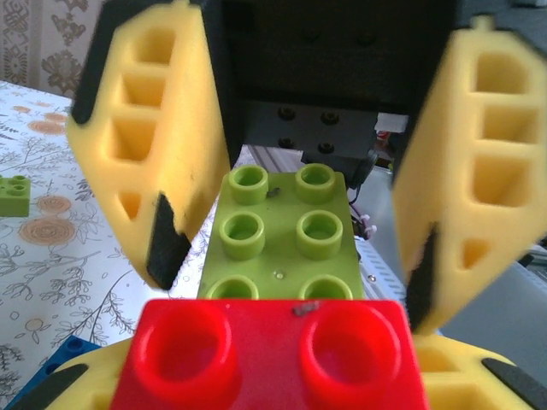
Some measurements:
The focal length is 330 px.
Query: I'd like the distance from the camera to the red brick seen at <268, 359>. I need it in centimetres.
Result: Around 5.0cm.
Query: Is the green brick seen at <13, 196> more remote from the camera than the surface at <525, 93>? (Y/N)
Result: Y.
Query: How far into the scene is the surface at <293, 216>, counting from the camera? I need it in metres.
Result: Around 0.093m.
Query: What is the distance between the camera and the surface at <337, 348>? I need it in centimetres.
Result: Around 4.9cm.
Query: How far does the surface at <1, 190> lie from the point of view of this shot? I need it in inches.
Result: Around 10.6in.
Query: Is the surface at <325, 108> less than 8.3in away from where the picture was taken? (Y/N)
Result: Y.
